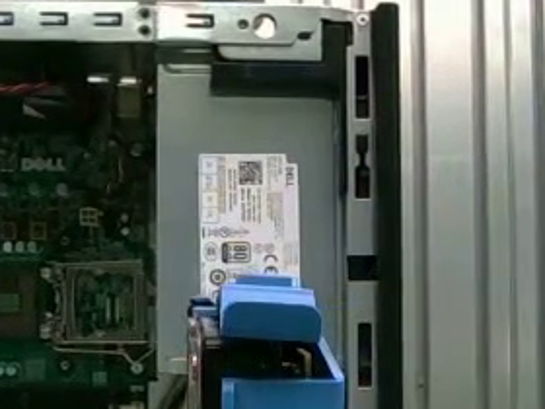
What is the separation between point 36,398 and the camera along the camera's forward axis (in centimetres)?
44.1

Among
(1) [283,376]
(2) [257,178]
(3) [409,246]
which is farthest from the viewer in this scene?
(3) [409,246]

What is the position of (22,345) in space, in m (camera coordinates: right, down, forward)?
(-0.149, 0.084, 0.444)

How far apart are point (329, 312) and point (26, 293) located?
20.8 cm

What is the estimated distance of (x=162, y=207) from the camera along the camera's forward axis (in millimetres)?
324

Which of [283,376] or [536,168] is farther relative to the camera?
[536,168]

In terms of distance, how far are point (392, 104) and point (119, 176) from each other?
19.5 cm

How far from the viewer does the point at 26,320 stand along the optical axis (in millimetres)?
445

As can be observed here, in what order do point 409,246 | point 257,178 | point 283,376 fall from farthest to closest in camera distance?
point 409,246, point 257,178, point 283,376

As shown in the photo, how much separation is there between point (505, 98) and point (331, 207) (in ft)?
0.757

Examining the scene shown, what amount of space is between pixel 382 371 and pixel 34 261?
231 millimetres

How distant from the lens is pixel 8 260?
44.7cm

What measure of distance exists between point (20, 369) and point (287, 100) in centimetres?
23.6

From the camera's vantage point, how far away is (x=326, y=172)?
0.335 meters

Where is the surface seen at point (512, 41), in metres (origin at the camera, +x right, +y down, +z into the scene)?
(0.154, -0.104, 0.520)

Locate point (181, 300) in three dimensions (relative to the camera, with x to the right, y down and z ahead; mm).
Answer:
(-39, 41, 322)

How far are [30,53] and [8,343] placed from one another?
0.651ft

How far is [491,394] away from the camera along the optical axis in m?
0.498

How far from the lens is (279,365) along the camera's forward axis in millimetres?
131

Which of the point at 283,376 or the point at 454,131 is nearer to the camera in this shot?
the point at 283,376

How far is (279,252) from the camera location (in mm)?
329

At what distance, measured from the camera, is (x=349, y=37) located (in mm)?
333
